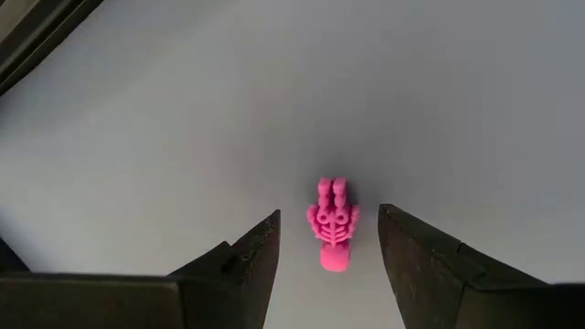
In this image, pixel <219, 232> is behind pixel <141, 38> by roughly 20 millimetres.
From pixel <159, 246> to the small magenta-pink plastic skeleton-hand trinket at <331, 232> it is 90 millimetres.
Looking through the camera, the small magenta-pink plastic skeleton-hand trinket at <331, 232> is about 116 millimetres away.
